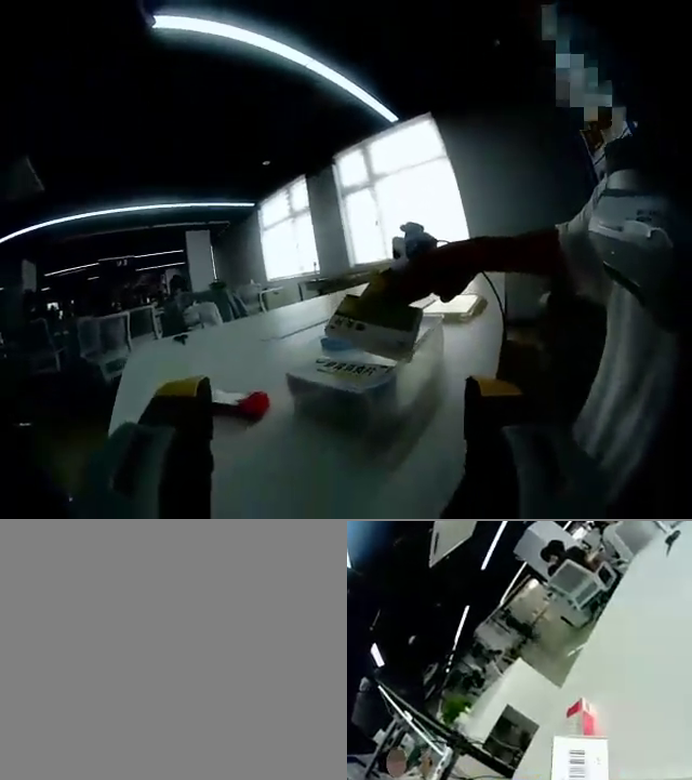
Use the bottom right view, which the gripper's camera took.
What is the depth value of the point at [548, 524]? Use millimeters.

About 5030 millimeters.

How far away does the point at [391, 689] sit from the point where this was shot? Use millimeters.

It's about 682 millimeters away.

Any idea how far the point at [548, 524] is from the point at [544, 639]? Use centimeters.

Roughly 255.3 centimeters.

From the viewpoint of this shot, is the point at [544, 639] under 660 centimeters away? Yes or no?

yes

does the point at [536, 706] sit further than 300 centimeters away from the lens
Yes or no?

no

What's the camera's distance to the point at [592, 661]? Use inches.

It's about 22.3 inches away.

